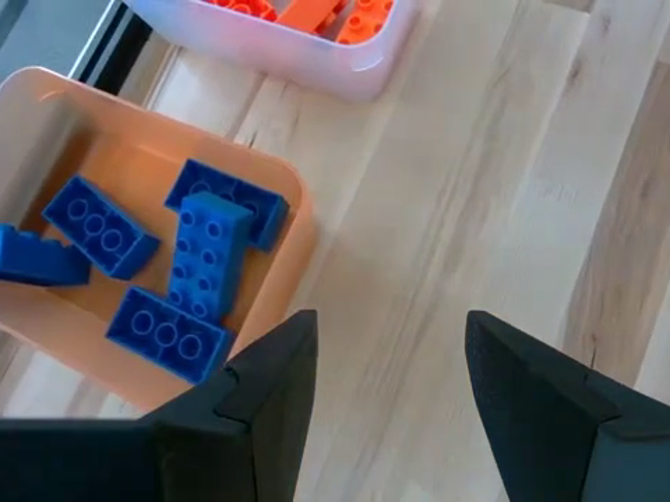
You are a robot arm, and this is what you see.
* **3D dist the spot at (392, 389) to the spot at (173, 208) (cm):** 16.4
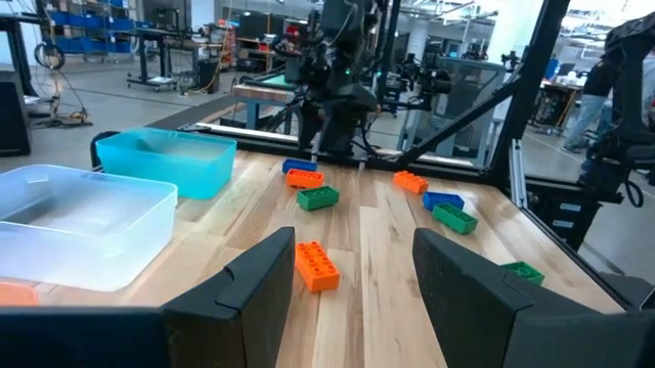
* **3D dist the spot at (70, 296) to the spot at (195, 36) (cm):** 466.1
